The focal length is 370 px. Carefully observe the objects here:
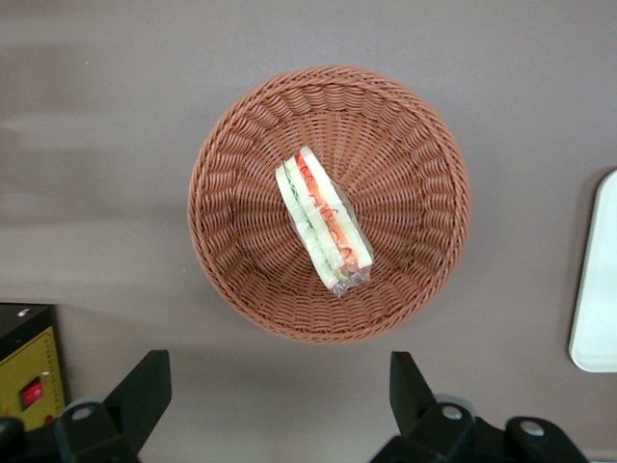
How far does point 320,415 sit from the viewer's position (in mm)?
516

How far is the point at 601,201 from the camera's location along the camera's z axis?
42.8cm

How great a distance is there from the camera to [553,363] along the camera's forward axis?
19.37 inches

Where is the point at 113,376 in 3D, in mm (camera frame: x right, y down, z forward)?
(-269, 190, 505)

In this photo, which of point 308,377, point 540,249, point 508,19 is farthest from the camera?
point 308,377

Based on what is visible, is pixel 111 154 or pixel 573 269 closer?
pixel 111 154

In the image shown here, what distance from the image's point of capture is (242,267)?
437 mm

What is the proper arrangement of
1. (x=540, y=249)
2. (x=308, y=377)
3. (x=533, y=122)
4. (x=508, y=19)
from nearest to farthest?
(x=508, y=19) < (x=533, y=122) < (x=540, y=249) < (x=308, y=377)

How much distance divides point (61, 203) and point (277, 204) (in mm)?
261

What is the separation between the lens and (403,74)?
403mm

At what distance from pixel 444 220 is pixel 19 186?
0.491 m

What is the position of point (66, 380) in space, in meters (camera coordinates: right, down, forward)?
(-0.333, 0.196, 0.505)

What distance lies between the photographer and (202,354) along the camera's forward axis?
494mm

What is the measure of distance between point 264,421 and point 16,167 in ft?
1.464

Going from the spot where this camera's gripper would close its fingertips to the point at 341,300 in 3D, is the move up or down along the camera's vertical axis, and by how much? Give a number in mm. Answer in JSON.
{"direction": "down", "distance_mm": 25}

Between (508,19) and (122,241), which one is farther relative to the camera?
(122,241)

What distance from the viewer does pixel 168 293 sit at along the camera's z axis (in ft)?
1.550

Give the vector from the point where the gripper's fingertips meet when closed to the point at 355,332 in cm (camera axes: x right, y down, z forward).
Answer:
(6.2, 5.6, 25.9)

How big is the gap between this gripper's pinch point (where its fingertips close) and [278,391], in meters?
0.379

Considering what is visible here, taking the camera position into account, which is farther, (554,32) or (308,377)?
(308,377)

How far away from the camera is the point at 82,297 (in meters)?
0.475

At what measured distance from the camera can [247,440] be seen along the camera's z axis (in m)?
0.528

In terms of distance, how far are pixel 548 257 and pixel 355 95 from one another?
1.012 feet

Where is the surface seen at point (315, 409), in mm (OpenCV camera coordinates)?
(6, 238, 514)

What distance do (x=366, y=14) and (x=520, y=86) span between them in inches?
7.23

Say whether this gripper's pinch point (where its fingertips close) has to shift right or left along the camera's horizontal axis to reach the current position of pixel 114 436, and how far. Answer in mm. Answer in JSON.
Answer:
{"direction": "left", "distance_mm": 35}

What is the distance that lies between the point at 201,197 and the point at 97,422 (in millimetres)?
307
